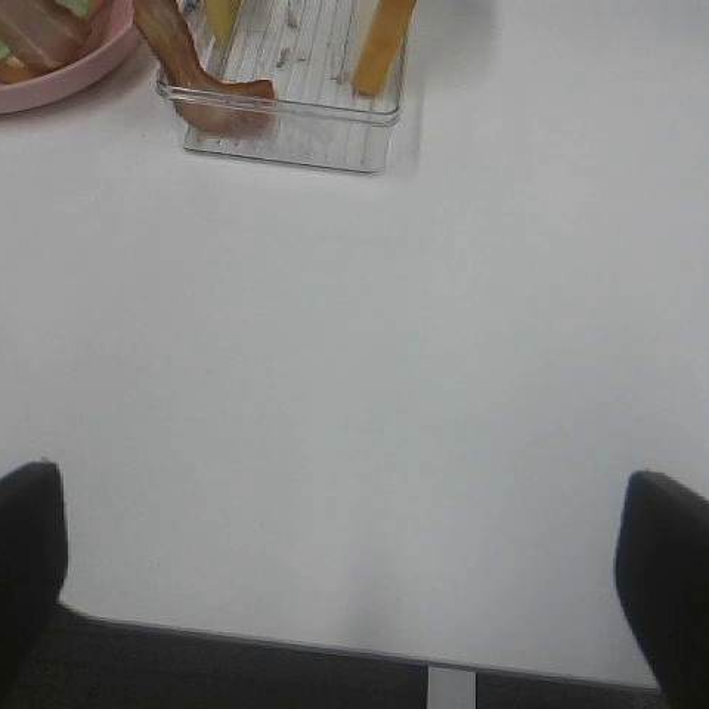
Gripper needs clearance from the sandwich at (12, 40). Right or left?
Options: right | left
right
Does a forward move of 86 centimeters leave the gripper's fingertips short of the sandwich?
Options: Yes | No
No
